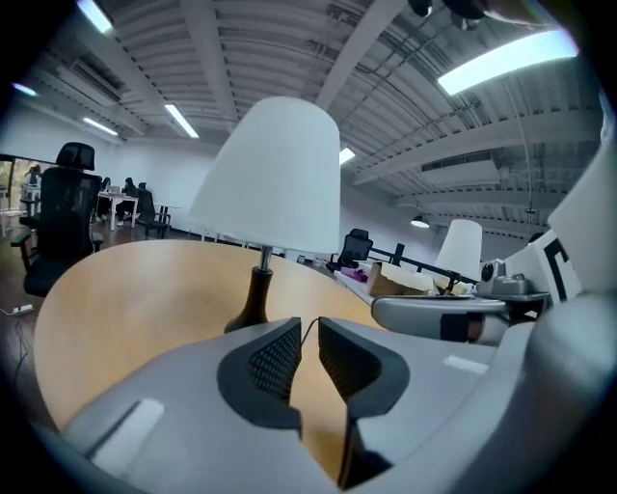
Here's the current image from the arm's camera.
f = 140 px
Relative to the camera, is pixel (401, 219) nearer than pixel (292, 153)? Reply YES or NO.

NO

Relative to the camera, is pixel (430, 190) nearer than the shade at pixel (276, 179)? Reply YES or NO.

NO

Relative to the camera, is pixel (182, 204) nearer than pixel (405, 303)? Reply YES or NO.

NO

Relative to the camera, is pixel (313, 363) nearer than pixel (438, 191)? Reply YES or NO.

YES

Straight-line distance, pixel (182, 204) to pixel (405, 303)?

The distance from pixel (182, 204) to pixel (405, 303) is 4.68m.

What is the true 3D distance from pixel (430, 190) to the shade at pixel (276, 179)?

Going straight from pixel (430, 190) to the shade at pixel (276, 179) covers 4.77m.

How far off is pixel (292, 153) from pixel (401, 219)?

Going straight from pixel (401, 219) to pixel (292, 153) covers 5.77m.

